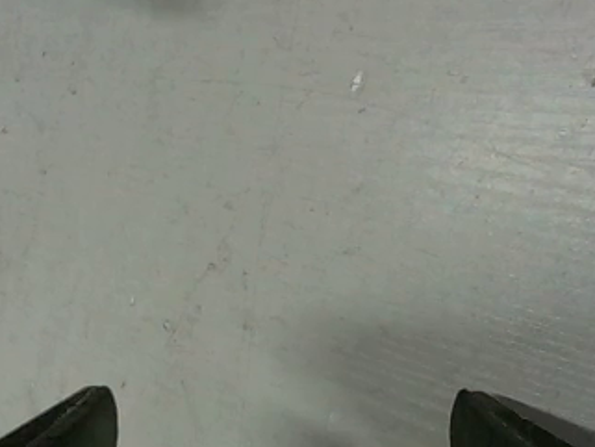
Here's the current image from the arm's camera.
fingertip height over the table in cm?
The drop is 3 centimeters.

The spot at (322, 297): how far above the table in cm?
Its height is 0 centimeters.

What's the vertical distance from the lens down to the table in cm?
The camera is at 14 centimeters.

